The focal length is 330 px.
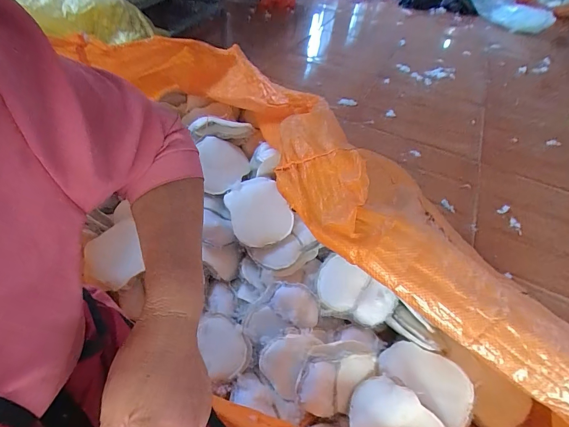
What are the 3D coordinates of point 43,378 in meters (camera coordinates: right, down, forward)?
(-0.166, 0.113, 0.216)

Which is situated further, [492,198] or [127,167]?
[492,198]

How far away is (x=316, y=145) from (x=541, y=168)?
1.499 meters

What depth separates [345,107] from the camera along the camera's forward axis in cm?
185.6

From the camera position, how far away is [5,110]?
18.0 centimetres

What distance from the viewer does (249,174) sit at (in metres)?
0.868

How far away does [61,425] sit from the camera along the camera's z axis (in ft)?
0.855

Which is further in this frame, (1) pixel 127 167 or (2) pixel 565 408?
(2) pixel 565 408

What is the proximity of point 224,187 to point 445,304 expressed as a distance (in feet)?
1.867

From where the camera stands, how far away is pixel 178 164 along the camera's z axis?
32.9 centimetres

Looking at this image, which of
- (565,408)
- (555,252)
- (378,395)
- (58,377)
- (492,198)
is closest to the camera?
(58,377)

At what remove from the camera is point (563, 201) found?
1395mm

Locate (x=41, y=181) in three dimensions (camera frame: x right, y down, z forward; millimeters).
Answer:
(-161, -21, 209)

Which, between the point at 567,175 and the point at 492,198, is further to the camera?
the point at 567,175

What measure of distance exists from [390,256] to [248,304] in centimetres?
46.0

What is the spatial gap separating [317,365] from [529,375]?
37.4cm

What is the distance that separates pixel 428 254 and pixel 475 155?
4.411ft

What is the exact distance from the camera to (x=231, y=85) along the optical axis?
34.90 inches

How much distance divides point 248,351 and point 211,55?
2.507 feet

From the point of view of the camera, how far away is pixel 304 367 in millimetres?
663

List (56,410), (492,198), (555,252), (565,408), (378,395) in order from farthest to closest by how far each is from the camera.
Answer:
(492,198)
(555,252)
(378,395)
(565,408)
(56,410)

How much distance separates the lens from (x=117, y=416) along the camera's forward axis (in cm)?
22.5

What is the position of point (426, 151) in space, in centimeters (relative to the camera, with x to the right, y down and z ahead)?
(61.7, -26.9, 151.6)
